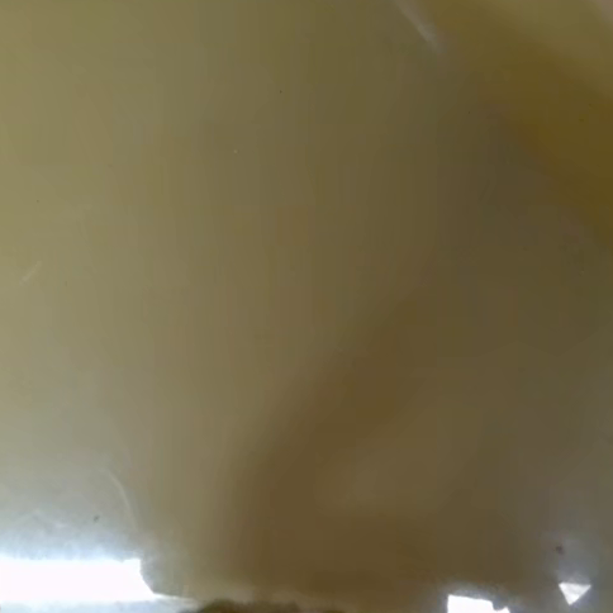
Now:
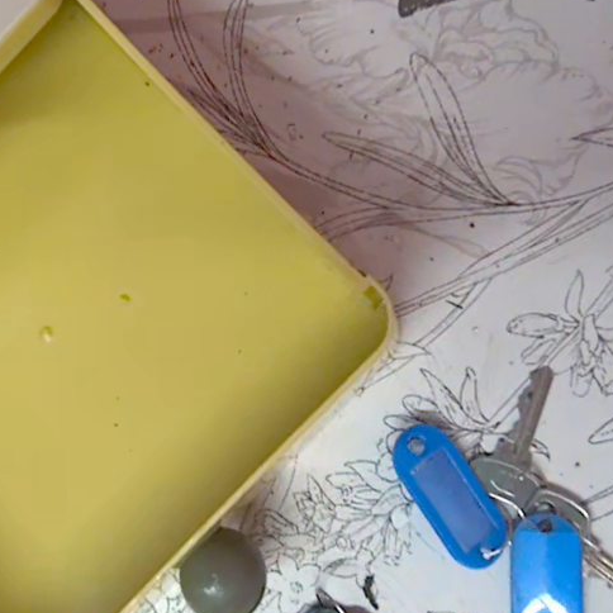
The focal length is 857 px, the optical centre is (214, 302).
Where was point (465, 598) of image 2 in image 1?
out of view
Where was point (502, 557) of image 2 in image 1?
out of view
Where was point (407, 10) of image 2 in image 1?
out of view
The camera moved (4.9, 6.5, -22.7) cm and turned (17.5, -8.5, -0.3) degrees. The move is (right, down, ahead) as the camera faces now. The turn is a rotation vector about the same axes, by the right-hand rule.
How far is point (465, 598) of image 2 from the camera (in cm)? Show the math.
Same point in image 1: out of view, so can't triangulate
Estimated depth: about 29.1 cm
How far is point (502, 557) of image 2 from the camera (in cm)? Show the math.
Same point in image 1: out of view, so can't triangulate
Estimated depth: about 28.9 cm
